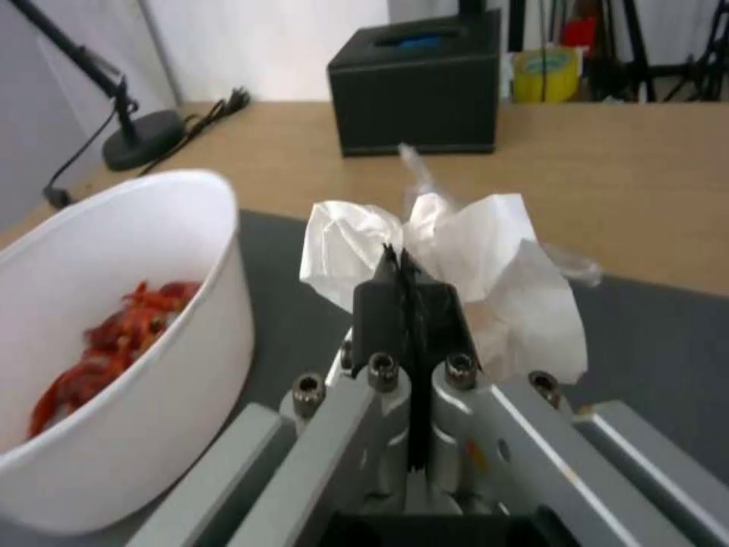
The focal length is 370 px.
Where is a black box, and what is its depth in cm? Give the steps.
Location: (416, 82)
Edge pixels: (330, 84), (498, 81)
Size in pixels = sqrt((498 - 330)**2 + (84 - 81)**2) = 168 px
Real size ~ 19.8 cm
Depth = focal length * real size / size in pixels = 370 * 19.8 / 168 = 43.6 cm
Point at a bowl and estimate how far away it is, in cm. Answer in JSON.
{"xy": [160, 229], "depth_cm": 36.2}
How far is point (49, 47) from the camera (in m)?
0.91
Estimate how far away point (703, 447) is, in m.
0.20
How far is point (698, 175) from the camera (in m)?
0.34
